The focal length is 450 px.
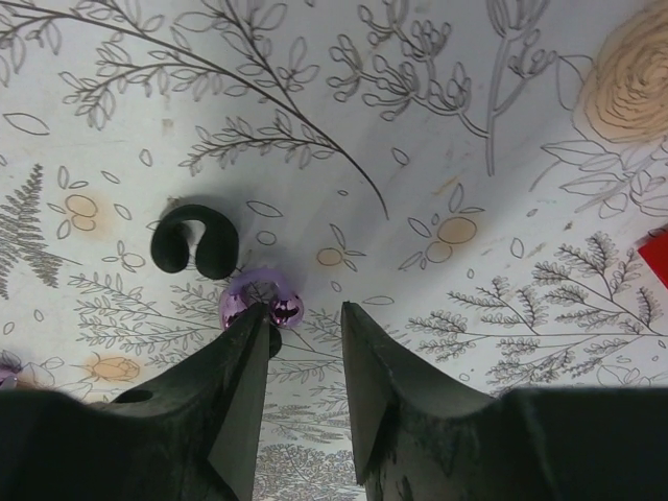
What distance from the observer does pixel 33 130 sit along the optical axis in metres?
0.113

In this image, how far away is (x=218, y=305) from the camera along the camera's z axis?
16.2 centimetres

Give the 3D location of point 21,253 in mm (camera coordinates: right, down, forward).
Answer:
(-101, 1, 139)

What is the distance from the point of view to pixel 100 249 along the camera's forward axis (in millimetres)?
141

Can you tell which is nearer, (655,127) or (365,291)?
(655,127)

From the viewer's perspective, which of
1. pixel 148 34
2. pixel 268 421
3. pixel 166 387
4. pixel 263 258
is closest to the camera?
pixel 166 387

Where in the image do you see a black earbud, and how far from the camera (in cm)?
(217, 245), 13.0 cm

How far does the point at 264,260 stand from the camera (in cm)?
15.0

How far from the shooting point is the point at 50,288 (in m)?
0.150

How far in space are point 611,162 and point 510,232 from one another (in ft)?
0.112

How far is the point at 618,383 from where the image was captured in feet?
0.727

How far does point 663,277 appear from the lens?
0.149 metres

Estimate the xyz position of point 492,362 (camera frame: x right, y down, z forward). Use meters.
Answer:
(0.069, 0.049, 0.201)

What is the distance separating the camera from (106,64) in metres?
0.105

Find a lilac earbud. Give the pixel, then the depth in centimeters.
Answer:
[286,312], 16.3 centimeters

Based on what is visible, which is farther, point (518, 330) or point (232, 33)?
point (518, 330)

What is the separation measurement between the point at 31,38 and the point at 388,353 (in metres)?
0.108

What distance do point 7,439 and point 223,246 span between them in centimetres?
10.2
